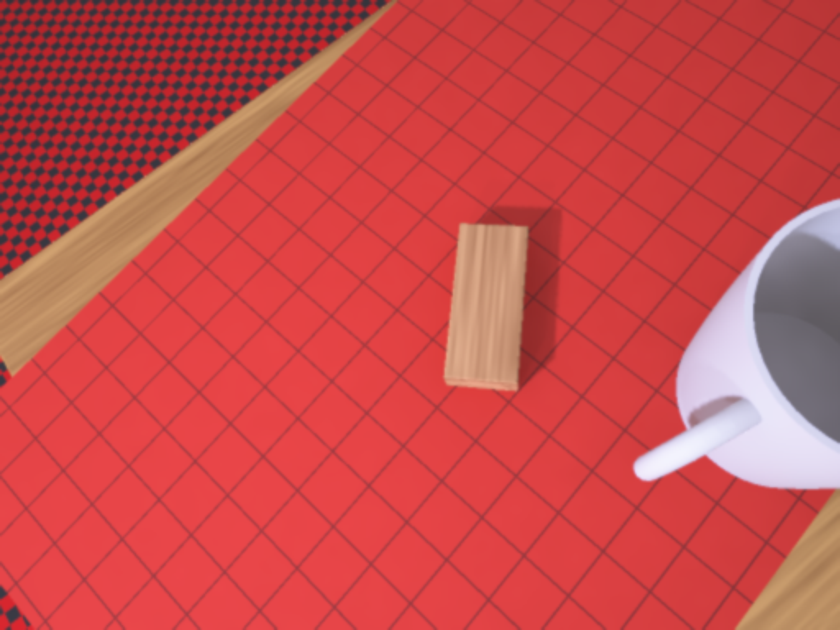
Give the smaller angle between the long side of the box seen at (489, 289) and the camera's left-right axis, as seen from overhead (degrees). 84
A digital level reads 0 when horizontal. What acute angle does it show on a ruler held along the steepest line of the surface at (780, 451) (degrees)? 88
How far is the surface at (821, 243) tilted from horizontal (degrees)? 88
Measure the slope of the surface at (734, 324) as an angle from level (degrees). 89
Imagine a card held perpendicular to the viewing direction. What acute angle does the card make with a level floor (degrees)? 20
